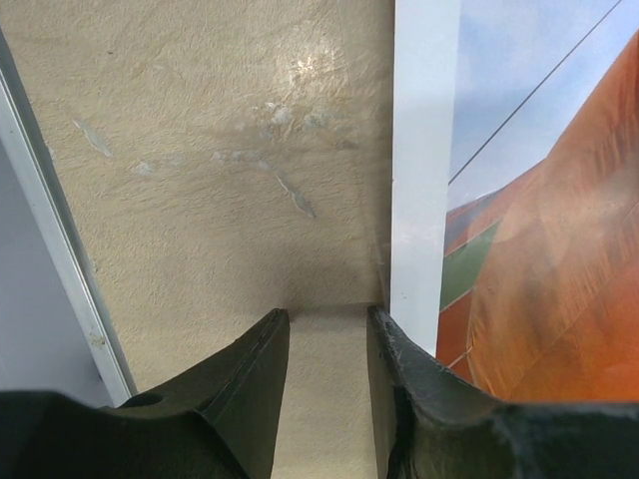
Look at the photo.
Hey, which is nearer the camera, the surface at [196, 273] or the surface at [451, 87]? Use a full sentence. In the comparison between the surface at [196, 273] and the surface at [451, 87], the closer to the camera is the surface at [451, 87].
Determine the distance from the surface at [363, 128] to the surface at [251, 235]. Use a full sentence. The actual distance between the surface at [363, 128] and the surface at [251, 235] is close to 0.050 m.
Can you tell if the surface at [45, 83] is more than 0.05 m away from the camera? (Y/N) Y
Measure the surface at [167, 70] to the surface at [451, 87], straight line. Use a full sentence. Going straight from the surface at [167, 70] to the surface at [451, 87] covers 0.079 m.
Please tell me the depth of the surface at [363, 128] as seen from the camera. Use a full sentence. The camera's distance to the surface at [363, 128] comes out to 0.123 m.
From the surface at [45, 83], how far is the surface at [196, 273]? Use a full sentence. The real-world distance between the surface at [45, 83] and the surface at [196, 273] is approximately 0.070 m.
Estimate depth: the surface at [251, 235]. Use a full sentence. In camera coordinates, the surface at [251, 235] has a depth of 0.141 m.
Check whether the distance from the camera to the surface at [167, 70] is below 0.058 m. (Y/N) N
